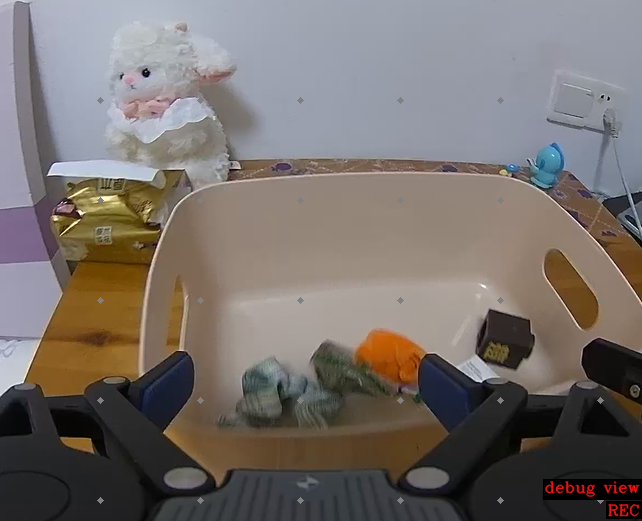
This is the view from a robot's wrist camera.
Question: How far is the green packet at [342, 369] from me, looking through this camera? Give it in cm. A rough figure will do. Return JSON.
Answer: {"answer_cm": 27}

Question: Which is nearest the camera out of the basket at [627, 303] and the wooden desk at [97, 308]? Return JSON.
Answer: {"answer": "basket"}

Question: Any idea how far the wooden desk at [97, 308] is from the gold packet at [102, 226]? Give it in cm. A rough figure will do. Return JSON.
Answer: {"answer_cm": 9}

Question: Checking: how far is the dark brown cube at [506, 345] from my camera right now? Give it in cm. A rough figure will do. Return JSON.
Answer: {"answer_cm": 30}

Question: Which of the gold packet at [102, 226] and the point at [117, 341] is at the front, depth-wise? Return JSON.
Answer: {"answer": "point at [117, 341]"}

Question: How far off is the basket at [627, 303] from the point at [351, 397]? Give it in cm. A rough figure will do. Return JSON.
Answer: {"answer_cm": 20}

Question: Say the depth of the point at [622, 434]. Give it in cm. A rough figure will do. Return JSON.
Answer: {"answer_cm": 7}

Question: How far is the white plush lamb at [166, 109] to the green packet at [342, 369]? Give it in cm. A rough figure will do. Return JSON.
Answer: {"answer_cm": 33}

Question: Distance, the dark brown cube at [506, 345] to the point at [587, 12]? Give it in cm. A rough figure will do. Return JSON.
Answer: {"answer_cm": 56}

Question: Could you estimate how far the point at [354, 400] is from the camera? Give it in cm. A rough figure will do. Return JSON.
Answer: {"answer_cm": 28}

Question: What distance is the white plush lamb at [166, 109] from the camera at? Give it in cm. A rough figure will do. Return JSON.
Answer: {"answer_cm": 41}

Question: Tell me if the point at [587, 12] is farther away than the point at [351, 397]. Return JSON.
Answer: {"answer": true}

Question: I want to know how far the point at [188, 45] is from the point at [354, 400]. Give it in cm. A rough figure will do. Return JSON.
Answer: {"answer_cm": 40}

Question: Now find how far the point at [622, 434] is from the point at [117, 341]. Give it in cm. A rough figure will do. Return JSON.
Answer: {"answer_cm": 35}

